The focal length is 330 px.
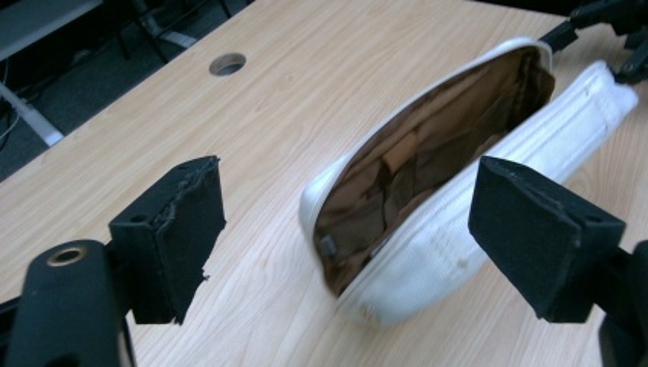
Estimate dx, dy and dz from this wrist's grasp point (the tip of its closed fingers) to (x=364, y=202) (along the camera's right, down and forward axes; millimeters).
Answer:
(15, 10, 91)

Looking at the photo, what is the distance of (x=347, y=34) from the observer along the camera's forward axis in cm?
43.4

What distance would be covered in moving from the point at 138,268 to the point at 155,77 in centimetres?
44.5

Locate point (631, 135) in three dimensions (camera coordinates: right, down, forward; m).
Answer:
(0.264, -0.042, 0.283)

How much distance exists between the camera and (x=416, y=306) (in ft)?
0.467

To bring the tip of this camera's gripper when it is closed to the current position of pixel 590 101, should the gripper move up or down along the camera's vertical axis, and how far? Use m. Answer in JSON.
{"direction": "up", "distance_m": 0.045}

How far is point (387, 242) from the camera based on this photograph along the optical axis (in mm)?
145

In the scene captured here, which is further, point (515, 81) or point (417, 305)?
point (515, 81)

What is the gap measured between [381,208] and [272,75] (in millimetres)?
259

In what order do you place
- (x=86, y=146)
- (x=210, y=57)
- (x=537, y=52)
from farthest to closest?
(x=210, y=57)
(x=86, y=146)
(x=537, y=52)

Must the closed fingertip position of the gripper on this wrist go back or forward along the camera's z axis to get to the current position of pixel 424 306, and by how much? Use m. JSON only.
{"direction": "forward", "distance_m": 0.032}

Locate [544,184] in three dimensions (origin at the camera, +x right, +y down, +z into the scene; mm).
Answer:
(54, 0, 81)

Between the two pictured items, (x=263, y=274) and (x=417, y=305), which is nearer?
(x=417, y=305)

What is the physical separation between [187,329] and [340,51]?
1.131 ft

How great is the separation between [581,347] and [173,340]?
26.5 centimetres

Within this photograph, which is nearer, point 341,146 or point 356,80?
point 341,146

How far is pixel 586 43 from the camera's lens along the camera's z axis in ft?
1.182

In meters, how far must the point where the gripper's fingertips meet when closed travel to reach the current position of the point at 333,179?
0.061

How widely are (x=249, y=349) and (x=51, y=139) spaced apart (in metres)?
1.764

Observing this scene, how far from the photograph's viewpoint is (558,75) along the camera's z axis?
0.337m

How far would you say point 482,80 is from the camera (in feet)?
0.704

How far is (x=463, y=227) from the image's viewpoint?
0.477ft

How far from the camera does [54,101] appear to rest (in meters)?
1.693

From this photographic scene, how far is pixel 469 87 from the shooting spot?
21.1 cm

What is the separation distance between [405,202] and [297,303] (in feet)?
0.350

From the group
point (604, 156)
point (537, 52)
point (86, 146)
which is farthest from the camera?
point (86, 146)

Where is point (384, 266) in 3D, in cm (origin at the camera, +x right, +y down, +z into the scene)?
(2.6, 3.6, 14.2)
